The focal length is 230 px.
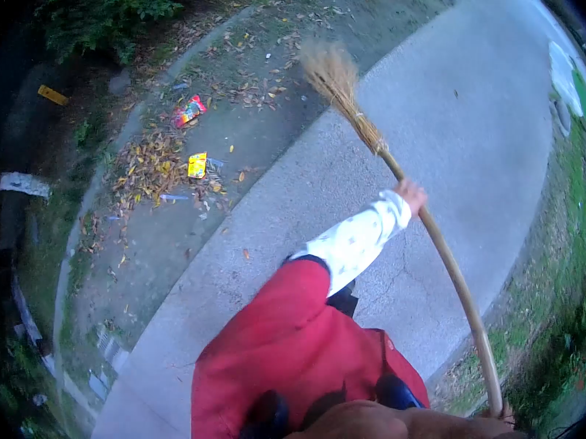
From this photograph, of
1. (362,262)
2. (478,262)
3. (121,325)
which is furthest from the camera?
(121,325)

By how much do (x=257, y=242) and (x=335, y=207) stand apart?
1.622 ft

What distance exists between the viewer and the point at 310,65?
39.61 inches

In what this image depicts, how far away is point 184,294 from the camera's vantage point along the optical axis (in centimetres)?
133.1

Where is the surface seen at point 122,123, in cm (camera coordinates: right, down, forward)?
(-137.0, -77.7, 129.7)

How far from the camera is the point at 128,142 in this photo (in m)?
1.317

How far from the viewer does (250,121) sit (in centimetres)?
134.2

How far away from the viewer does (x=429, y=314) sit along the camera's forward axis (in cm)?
126.2

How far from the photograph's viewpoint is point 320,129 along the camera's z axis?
1320 mm

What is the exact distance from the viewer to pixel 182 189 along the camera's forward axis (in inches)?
53.17

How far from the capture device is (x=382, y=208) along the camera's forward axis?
16.61 inches

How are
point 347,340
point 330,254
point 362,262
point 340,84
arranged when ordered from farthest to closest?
point 340,84, point 362,262, point 330,254, point 347,340

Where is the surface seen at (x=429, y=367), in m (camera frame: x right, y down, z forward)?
(1.067, 1.154, 1.237)

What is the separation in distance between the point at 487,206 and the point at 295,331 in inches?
73.30

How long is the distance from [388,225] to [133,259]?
1798 millimetres

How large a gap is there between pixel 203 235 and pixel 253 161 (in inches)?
22.38

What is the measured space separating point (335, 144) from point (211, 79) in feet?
3.340

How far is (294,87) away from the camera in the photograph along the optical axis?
132.4 cm

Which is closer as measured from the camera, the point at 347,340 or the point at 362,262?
the point at 347,340

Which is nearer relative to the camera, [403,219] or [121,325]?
[403,219]

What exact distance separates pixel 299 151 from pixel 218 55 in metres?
1.036

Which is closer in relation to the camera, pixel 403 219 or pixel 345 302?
pixel 403 219

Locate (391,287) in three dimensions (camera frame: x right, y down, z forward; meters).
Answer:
(0.625, 0.426, 1.287)
